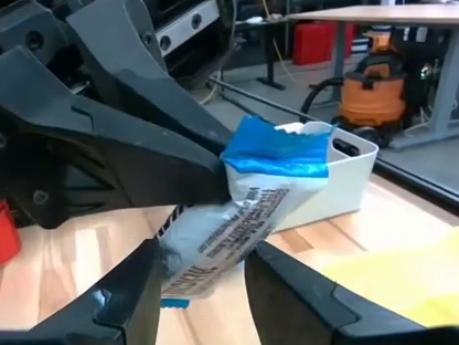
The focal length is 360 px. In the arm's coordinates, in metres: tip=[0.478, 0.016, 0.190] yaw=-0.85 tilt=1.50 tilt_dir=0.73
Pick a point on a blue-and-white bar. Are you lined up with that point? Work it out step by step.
Blue-and-white bar: pixel (251, 210)
Spot straight below the gripper: (213, 259)
Error right in the picture ≈ 0.009 m
Error up in the picture ≈ -0.014 m (as if seen from straight overhead; perspective puts the point's pixel above the landing spot)
Picture right, in the arm's axes = (cos(yaw), sin(yaw)) = (cos(-0.85), sin(-0.85)) = (0.660, -0.751)
Picture up, in the arm's axes = (-sin(yaw), cos(yaw)) = (0.751, 0.660)
Move = error right · picture right + error up · picture up = 0.009 · (0.660, -0.751) + (-0.014) · (0.751, 0.660) = (-0.005, -0.016) m
Goal = tip + move = (0.478, 0.016) + (-0.005, -0.016) = (0.473, 0.000) m
Distance to move = √((-0.005)² + (-0.016)²) = 0.017 m
Lined up (within 0.02 m)? 0.017 < 0.02, so yes
